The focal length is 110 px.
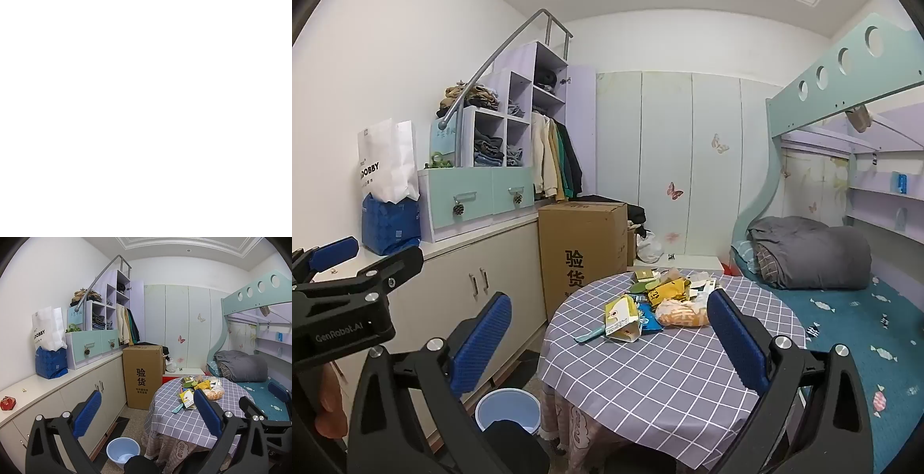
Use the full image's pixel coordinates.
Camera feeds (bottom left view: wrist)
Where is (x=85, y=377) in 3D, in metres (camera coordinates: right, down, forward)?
(-0.447, 0.132, 0.722)

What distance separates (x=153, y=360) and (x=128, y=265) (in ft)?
5.944

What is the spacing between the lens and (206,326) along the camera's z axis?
64.54 inches

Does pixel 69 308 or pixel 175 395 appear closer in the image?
pixel 175 395

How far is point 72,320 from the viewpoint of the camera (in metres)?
0.923

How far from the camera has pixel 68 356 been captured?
2.404ft

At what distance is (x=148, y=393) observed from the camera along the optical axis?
135.1 cm

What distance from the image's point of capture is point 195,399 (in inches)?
4.12

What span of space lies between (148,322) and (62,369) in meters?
1.509

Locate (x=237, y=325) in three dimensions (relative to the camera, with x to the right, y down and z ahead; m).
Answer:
(1.631, -0.608, 1.466)

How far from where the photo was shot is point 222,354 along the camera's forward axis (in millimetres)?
1507

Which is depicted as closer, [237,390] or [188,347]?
[237,390]

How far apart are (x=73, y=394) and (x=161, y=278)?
208.0cm

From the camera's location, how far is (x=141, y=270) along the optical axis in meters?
1.614

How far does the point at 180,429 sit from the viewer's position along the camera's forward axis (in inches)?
12.72

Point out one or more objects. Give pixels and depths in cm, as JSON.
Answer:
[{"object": "light blue plastic bucket", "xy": [123, 450], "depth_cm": 71.5}]

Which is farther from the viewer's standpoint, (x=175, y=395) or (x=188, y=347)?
(x=188, y=347)

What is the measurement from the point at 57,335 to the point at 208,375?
201.7 centimetres
